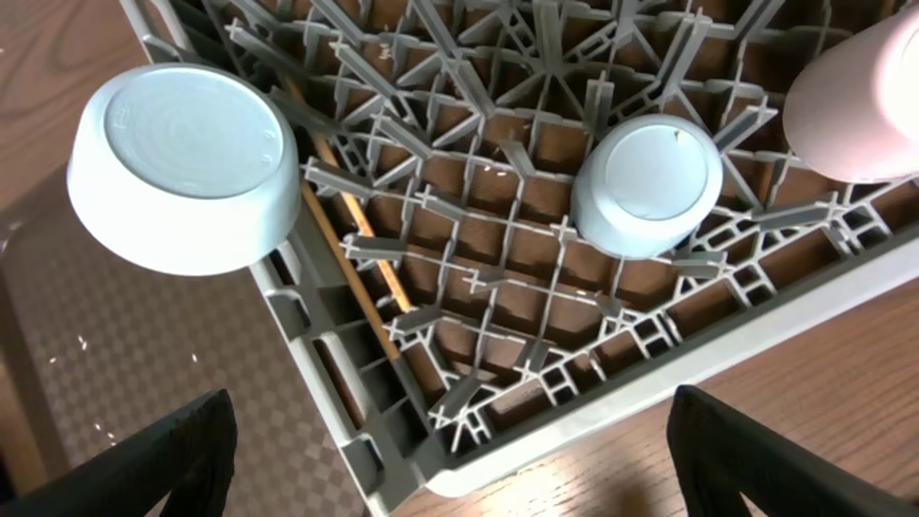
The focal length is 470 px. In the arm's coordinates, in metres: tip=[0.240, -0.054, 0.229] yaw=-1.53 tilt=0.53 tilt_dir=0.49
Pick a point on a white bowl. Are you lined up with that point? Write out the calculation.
White bowl: pixel (183, 178)
Spot straight below the gripper: (540, 323)
Error right in the image ≈ -0.158 m
Error up in the image ≈ 0.078 m
Image right, in the arm's axes = (cos(yaw), sin(yaw)) = (cos(-1.53), sin(-1.53)) = (0.041, -0.999)
Image up, in the arm's axes = (-sin(yaw), cos(yaw)) = (0.999, 0.041)
Move = error right × image right + error up × image up = -0.158 × (0.041, -0.999) + 0.078 × (0.999, 0.041) = (0.071, 0.161) m
New position = tip + move = (0.240, -0.054) + (0.071, 0.161) = (0.311, 0.107) m
Length of the move = √(0.071² + 0.161²) = 0.176 m
Lined up (within 0.02 m)? 0.176 ≥ 0.02, so no
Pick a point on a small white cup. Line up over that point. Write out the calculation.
Small white cup: pixel (646, 191)
Spot straight below the gripper: (540, 323)
Error right in the image ≈ 0.056 m
Error up in the image ≈ 0.070 m
Image right, in the arm's axes = (cos(yaw), sin(yaw)) = (cos(-1.53), sin(-1.53)) = (0.041, -0.999)
Image up, in the arm's axes = (-sin(yaw), cos(yaw)) = (0.999, 0.041)
Move = error right × image right + error up × image up = 0.056 × (0.041, -0.999) + 0.070 × (0.999, 0.041) = (0.072, -0.053) m
New position = tip + move = (0.240, -0.054) + (0.072, -0.053) = (0.312, -0.107) m
Length of the move = √(0.072² + (-0.053)²) = 0.089 m
Already lined up (within 0.02 m)? 0.089 ≥ 0.02, so no
